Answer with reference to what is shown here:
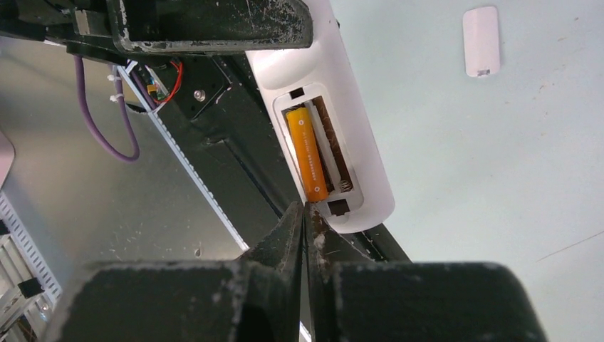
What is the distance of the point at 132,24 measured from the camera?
0.129 m

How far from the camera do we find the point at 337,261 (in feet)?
0.257

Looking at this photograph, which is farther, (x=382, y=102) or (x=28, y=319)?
(x=28, y=319)

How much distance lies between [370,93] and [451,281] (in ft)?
0.982

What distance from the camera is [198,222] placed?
15.56 inches

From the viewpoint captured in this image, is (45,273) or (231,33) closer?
(231,33)

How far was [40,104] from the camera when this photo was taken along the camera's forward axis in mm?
475

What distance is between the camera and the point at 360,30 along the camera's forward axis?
309 millimetres

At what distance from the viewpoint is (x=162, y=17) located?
0.135 meters

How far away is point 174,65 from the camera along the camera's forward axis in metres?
0.370

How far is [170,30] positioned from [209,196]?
0.275 m

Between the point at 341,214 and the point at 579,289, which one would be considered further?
the point at 579,289

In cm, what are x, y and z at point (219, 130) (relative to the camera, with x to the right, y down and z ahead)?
(-10.4, -5.0, 37.2)

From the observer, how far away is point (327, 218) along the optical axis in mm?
150

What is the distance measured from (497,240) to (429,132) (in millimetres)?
120

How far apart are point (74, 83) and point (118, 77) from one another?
9.0 cm

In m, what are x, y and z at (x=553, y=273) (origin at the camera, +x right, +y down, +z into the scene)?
(0.227, 0.092, 0.275)

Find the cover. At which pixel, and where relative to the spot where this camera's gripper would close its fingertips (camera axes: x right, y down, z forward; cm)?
(481, 40), offset (15.9, -13.5, 12.2)
